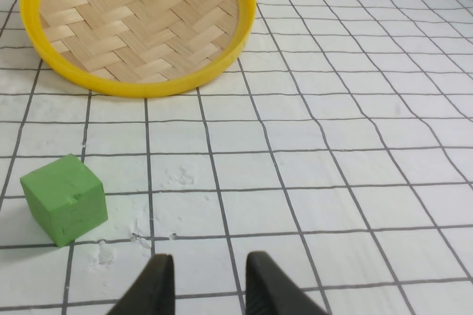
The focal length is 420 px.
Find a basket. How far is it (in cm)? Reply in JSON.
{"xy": [132, 48], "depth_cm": 39.4}
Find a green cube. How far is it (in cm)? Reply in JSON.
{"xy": [62, 186], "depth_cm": 23.4}
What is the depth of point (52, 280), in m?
0.23
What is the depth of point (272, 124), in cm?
34.5
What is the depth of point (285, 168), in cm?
30.8
